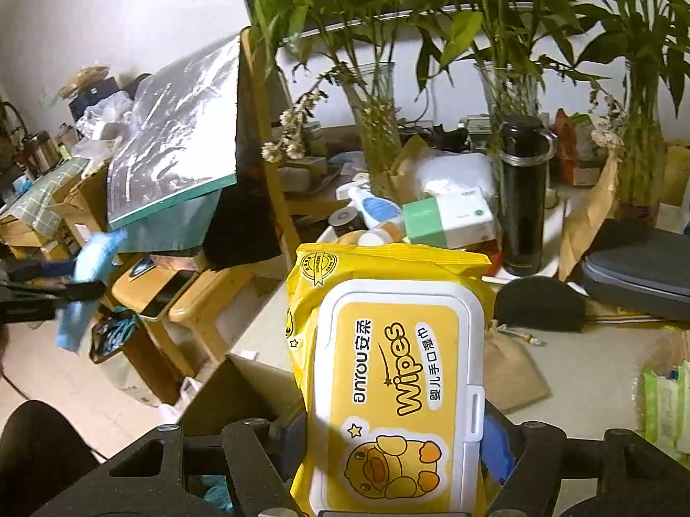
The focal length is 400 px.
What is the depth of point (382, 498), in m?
0.111
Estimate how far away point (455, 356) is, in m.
0.122
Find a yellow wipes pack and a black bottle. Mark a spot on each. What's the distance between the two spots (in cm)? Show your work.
Yellow wipes pack: at (384, 325), depth ~ 12.4 cm
Black bottle: at (529, 145), depth ~ 44.2 cm
Gap in the image plane ~ 27.4 cm
Depth gap = 44.2 - 12.4 = 31.8 cm
Distance = sqrt(gap in the image plane**2 + depth gap**2) = sqrt(27.4**2 + 31.8**2) = 42.0 cm
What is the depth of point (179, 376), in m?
1.158
